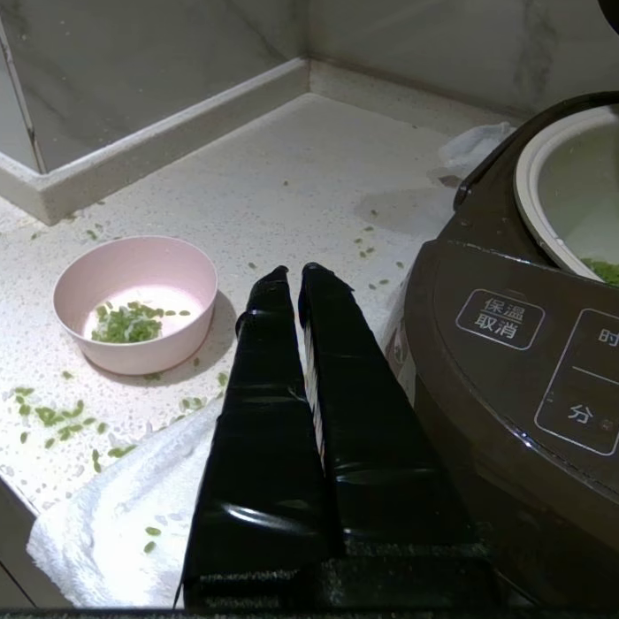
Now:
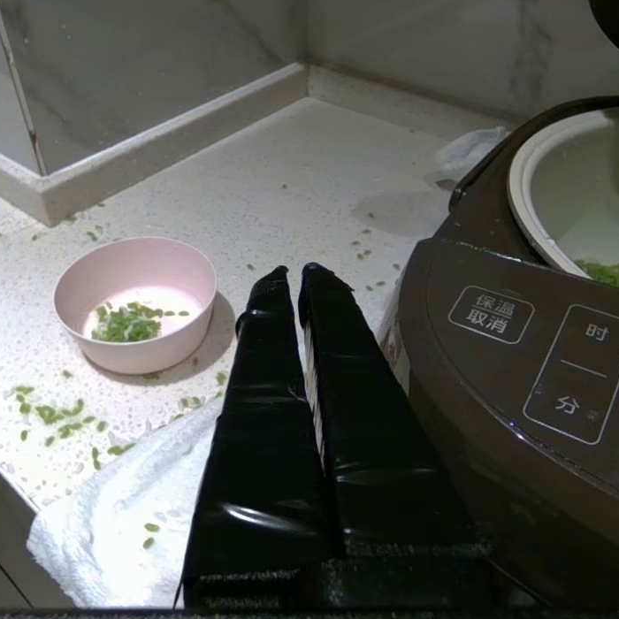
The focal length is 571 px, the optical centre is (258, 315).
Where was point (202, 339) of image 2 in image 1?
[203, 339]
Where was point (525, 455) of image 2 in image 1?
[536, 466]
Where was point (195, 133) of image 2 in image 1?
[196, 130]
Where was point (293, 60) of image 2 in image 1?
[294, 55]
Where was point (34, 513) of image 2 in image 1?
[34, 516]
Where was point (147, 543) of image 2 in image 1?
[148, 547]
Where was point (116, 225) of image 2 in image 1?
[116, 224]
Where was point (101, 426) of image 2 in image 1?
[101, 428]
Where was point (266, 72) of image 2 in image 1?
[267, 68]
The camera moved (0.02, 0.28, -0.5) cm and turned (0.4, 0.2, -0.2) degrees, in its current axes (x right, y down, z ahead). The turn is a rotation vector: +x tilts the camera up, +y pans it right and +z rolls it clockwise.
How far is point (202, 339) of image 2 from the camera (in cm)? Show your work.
Same point in image 1: (203, 339)
Lens distortion: small
Corrected for the turn = (203, 339) rotated by (-0.4, -0.2, 0.2) degrees = (201, 343)
Disparity in y = 343 − 339 = 4 px, too small to triangulate
Depth ≈ 41.4 cm
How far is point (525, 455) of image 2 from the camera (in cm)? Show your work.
Same point in image 1: (536, 466)
Lens distortion: small
Corrected for the turn = (536, 466) rotated by (-0.4, -0.2, 0.2) degrees = (534, 471)
Disparity in y = 471 − 455 = 16 px
Pixels from centre = 471 − 315 = 156 px
Depth = (focal length × move down − pixels from centre × move ahead) ÷ disparity = (571 × 0.28 − 156 × (-0.5)) ÷ 16 = (159.88 − (-78)) ÷ 16 = 237.88 ÷ 16 = 14.9 cm
